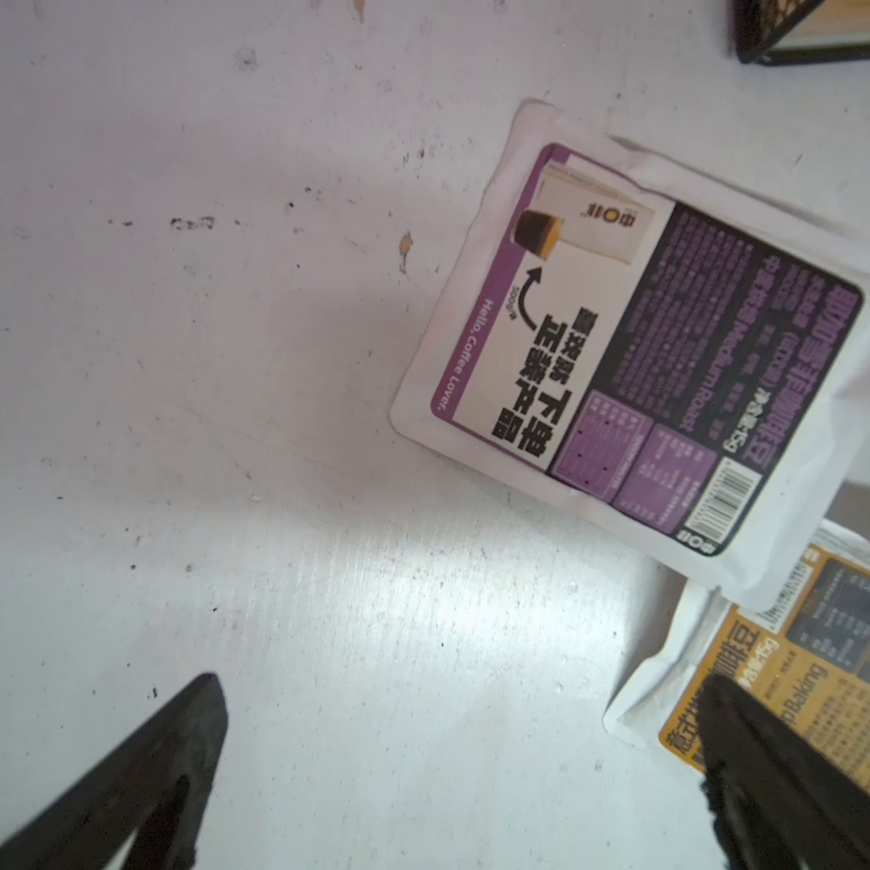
The purple bag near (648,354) lies at roughly 14.5 centimetres from the camera.
To bring the jaws onto the purple bag vertically in the wrist view, the gripper should travel 4.1 centimetres up.
Measured against the claw, the purple bag lies right.
